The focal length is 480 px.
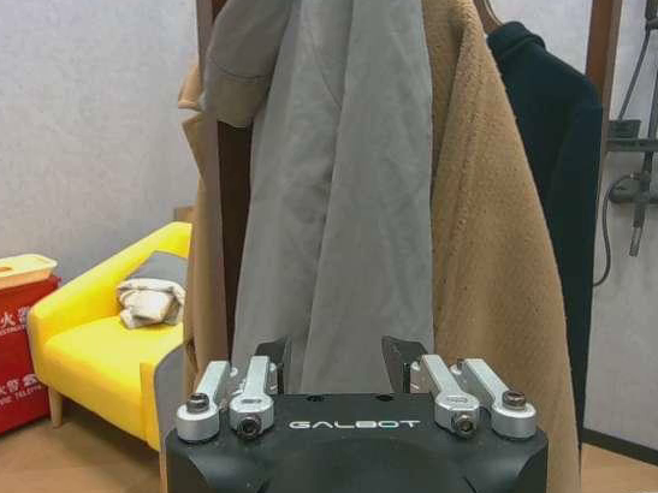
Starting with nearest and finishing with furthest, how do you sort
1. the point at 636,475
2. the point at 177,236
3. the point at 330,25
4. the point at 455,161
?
the point at 330,25
the point at 455,161
the point at 636,475
the point at 177,236

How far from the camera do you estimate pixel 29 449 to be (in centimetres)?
172.3

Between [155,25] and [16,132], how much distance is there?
0.87 m

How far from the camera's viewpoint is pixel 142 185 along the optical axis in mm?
2326

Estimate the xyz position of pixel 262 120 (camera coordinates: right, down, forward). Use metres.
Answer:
(-0.052, -0.099, 0.371)

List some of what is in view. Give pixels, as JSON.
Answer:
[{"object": "garment", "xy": [553, 190]}]

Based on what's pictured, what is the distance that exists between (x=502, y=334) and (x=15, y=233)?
2.07 m

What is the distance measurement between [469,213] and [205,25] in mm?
298

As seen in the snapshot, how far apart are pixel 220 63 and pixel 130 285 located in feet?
5.59

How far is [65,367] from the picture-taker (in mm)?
1636

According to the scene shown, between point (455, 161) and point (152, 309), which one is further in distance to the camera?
point (152, 309)

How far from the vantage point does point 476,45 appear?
0.32 metres

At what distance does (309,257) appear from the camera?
0.904ft

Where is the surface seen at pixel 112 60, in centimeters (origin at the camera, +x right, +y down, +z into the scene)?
(-98.6, -84.9, 211.4)

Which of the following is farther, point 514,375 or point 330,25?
point 514,375

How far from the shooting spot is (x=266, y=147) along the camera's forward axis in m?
0.33

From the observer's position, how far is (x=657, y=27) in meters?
1.46

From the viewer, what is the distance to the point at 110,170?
2173 millimetres
